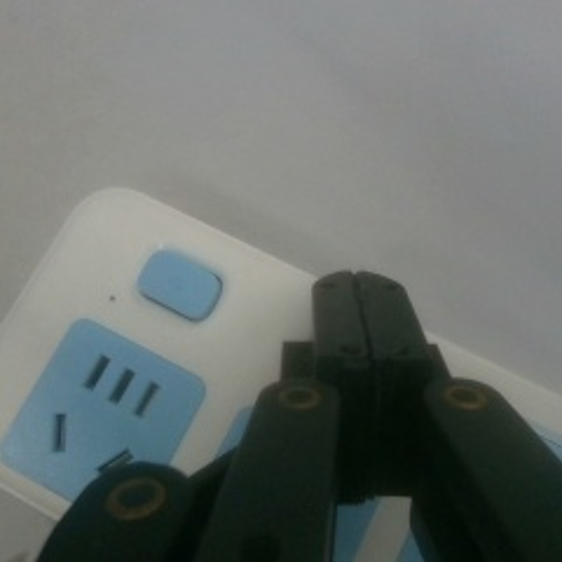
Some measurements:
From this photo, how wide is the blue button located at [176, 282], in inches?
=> 0.5in
